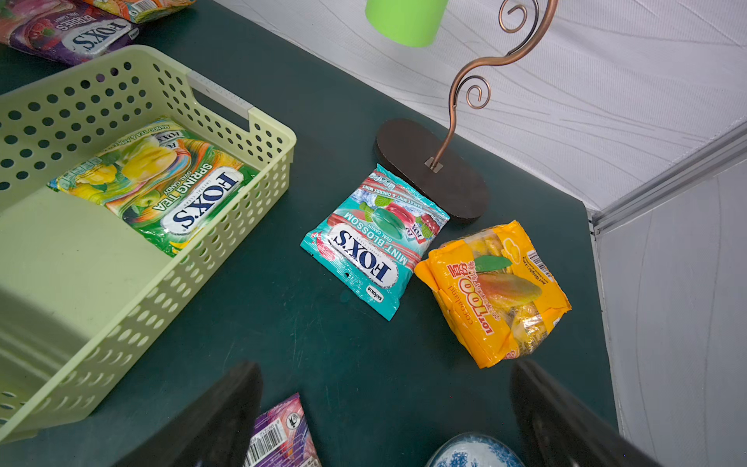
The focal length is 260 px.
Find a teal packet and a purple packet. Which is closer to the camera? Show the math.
Teal packet: at (372, 240), depth ≈ 34.3 cm
Purple packet: at (281, 445), depth ≈ 22.2 cm
Depths: 22.2 < 34.3
Closer to the camera: purple packet
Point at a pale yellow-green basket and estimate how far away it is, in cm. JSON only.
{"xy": [94, 290], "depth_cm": 24.3}
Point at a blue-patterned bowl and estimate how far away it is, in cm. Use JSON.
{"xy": [470, 450], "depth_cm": 24.3}
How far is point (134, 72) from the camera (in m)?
0.291
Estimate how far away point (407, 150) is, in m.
0.448
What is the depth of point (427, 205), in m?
0.405
